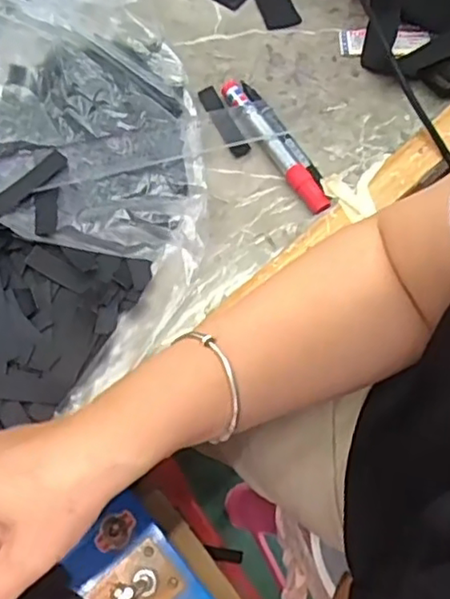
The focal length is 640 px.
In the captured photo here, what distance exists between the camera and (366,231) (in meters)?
0.375

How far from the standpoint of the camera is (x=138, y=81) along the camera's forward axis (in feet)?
1.599

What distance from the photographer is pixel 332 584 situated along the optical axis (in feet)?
1.977

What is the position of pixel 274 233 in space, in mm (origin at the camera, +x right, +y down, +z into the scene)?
(37, -50, 479)

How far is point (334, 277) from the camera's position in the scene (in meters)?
0.363

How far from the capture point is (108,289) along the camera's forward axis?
0.449 m

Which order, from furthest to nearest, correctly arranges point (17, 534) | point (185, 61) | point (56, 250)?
point (185, 61) → point (56, 250) → point (17, 534)

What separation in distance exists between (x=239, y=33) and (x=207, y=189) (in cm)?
16.2

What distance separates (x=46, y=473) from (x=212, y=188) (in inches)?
10.37

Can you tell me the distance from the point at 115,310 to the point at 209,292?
0.068 meters

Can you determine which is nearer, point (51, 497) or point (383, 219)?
point (51, 497)

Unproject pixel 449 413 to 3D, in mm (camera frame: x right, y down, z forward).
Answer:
(108, 54, 326)

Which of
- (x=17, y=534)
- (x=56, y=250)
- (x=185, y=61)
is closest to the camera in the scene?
(x=17, y=534)

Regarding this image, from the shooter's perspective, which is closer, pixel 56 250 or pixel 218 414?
pixel 218 414

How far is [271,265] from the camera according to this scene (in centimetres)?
44.8

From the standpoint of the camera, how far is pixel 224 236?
0.479 meters

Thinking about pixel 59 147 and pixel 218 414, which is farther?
pixel 59 147

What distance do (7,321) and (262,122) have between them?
0.807ft

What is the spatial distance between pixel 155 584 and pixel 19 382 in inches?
6.46

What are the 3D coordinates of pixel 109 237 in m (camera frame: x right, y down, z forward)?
(-0.083, -0.045, 0.449)

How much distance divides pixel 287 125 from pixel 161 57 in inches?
4.71

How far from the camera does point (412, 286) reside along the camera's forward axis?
360 mm

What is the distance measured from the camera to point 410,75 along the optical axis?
526 millimetres
